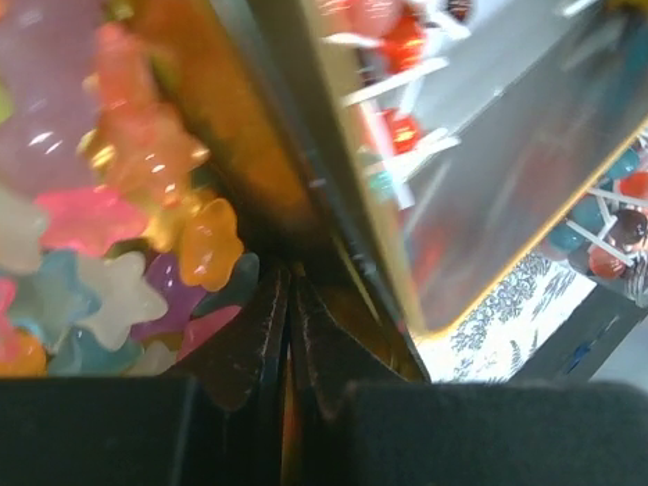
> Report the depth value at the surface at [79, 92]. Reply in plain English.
The surface at [79, 92] has a depth from the camera of 8.9 cm.
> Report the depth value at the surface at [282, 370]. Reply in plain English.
The surface at [282, 370] has a depth from the camera of 8.4 cm.
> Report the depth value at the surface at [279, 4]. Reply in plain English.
The surface at [279, 4] has a depth from the camera of 7.1 cm.
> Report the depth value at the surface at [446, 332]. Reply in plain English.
The surface at [446, 332] has a depth from the camera of 13.0 cm.
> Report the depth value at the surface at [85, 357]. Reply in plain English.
The surface at [85, 357] has a depth from the camera of 10.1 cm.
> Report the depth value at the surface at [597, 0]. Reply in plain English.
The surface at [597, 0] has a depth from the camera of 20.7 cm.
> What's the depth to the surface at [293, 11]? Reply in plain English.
In this image, the depth of the surface at [293, 11] is roughly 7.0 cm.
